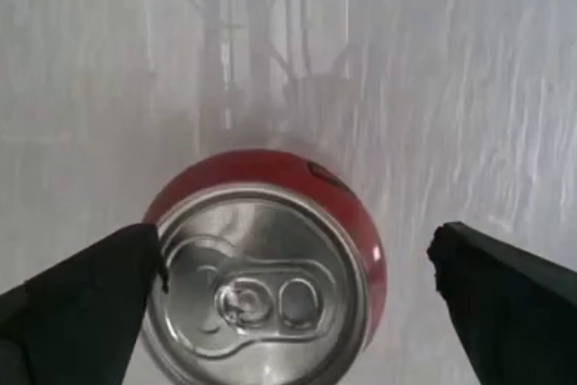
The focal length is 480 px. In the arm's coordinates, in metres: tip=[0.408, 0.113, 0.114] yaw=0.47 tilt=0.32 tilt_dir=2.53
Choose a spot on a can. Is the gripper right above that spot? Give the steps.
Can: at (261, 323)
Spot straight below the gripper: (298, 239)
Offset right in the picture ~ -0.008 m
Offset up in the picture ~ -0.021 m
Picture right, in the arm's axes = (cos(yaw), sin(yaw)) = (cos(0.47), sin(0.47)) = (0.892, 0.453)
Picture up, in the arm's axes = (-sin(yaw), cos(yaw)) = (-0.453, 0.892)
Move = offset right * picture right + offset up * picture up = -0.008 * (0.892, 0.453) + (-0.021) * (-0.453, 0.892) = (0.002, -0.022) m
Target = tip + move = (0.408, 0.113) + (0.002, -0.022) = (0.410, 0.091) m
Length of the move = sqrt(0.002**2 + (-0.022)**2) = 0.022 m
Lined up (within 0.02 m)? 0.022 >= 0.02, so no
